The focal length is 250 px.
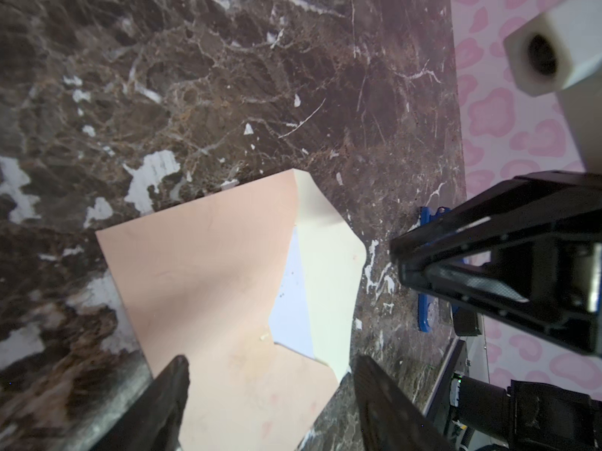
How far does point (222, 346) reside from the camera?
0.128 meters

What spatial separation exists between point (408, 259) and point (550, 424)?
350 millimetres

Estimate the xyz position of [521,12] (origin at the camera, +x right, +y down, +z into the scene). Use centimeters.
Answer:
(40.1, -36.6, 51.8)

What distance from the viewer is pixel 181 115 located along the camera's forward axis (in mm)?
115

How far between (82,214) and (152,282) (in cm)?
3.6

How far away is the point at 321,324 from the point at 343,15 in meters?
0.246

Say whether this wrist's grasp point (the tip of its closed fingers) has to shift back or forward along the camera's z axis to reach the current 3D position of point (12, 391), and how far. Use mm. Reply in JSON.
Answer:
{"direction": "back", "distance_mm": 23}

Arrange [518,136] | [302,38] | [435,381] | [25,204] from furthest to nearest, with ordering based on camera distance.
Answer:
[518,136] → [435,381] → [302,38] → [25,204]

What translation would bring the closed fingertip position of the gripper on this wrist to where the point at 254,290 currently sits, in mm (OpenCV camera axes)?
(-15, -15, 51)

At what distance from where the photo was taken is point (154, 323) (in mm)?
103

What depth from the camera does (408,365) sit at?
316 millimetres

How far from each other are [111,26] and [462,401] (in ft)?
1.735

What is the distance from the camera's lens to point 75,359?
0.271ft

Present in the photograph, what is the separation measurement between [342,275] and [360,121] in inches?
5.32

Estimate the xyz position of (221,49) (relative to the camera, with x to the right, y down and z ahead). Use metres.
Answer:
(-0.044, -0.090, 0.133)

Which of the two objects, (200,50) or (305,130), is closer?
(200,50)

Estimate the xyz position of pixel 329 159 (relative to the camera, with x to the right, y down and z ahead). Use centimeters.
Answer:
(2.1, -4.9, 20.6)

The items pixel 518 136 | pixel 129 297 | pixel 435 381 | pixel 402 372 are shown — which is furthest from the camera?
pixel 518 136

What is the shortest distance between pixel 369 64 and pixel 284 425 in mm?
299

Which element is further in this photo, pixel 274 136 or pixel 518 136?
pixel 518 136

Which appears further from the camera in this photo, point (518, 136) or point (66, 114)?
point (518, 136)

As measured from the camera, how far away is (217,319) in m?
0.126

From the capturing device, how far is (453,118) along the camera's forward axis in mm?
513

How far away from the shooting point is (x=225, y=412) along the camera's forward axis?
0.128 meters

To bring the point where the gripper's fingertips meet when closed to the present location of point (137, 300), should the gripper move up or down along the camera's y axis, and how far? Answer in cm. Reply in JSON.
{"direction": "up", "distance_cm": 2.1}

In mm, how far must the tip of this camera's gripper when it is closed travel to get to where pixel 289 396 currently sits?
88

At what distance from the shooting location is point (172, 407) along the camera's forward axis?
7.4 cm
